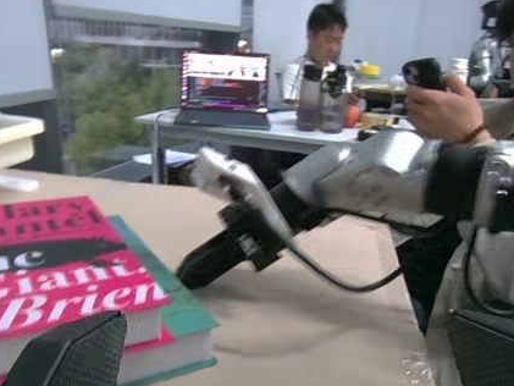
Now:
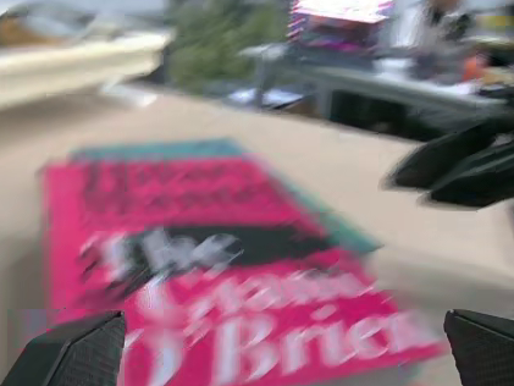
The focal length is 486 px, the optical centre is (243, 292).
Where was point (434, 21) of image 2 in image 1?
[314, 75]
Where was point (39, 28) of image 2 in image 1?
out of view
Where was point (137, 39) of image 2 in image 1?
[12, 128]
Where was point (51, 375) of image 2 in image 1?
on the gripper
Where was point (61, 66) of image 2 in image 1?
out of view
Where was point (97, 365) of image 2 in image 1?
on the gripper
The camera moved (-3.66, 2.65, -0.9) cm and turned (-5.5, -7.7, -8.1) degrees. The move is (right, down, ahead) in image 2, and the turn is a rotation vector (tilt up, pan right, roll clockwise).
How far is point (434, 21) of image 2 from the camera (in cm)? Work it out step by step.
Same point in image 1: (314, 75)
Lens distortion: too large to triangulate
Depth ≈ 126.5 cm
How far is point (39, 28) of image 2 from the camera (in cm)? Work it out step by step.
Same point in image 1: out of view, so can't triangulate
Depth ≈ 54.5 cm
